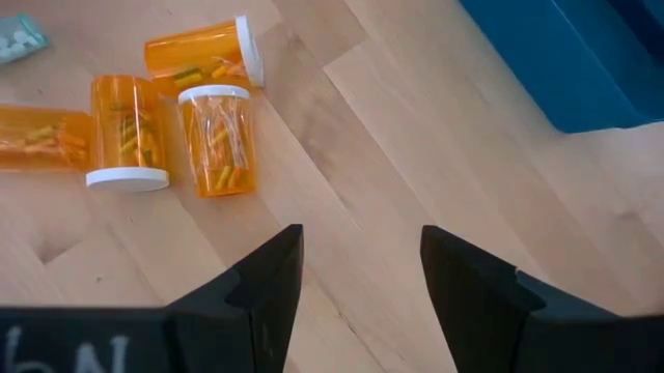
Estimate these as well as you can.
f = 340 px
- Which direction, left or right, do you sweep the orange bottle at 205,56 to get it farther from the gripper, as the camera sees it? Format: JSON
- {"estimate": "left"}
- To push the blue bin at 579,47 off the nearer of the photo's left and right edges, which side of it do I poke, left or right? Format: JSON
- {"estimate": "left"}
